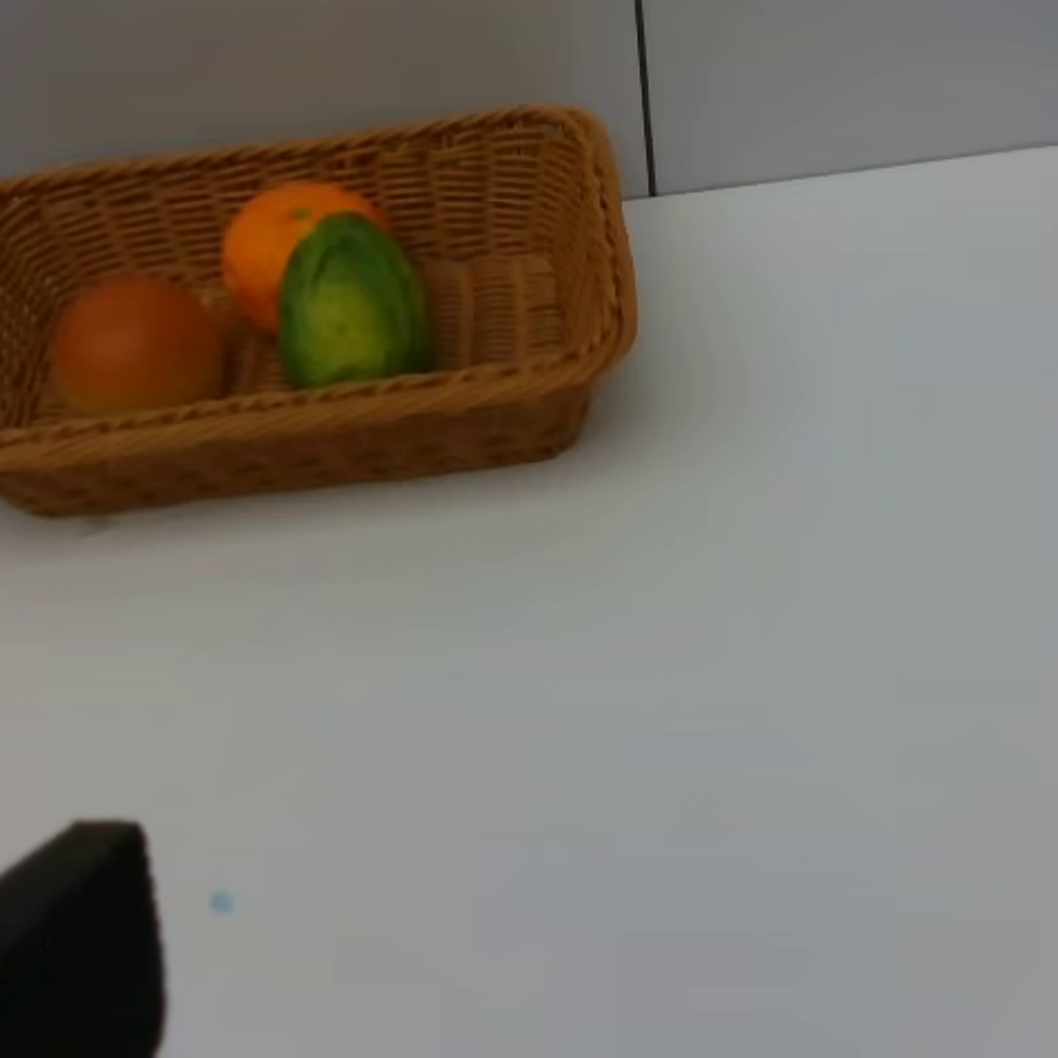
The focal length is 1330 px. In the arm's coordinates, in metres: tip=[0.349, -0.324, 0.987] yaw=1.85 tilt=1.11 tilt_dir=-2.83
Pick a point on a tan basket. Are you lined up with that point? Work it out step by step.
Tan basket: pixel (304, 417)
Going straight down, the gripper lands: below the picture
Gap right in the picture ≈ -0.132 m
Gap up in the picture ≈ 0.301 m
Picture right, in the arm's axes = (cos(yaw), sin(yaw)) = (cos(1.85), sin(1.85)) = (-0.276, 0.961)
Picture up, in the arm's axes = (-sin(yaw), cos(yaw)) = (-0.961, -0.276)
Move = gap right · picture right + gap up · picture up = -0.132 · (-0.276, 0.961) + 0.301 · (-0.961, -0.276) = (-0.253, -0.210) m
New position = tip + move = (0.349, -0.324) + (-0.253, -0.210) = (0.096, -0.534) m
Distance to move = √((-0.253)² + (-0.210)²) = 0.329 m
Lined up (within 0.02 m)? 0.329 ≥ 0.02, so no
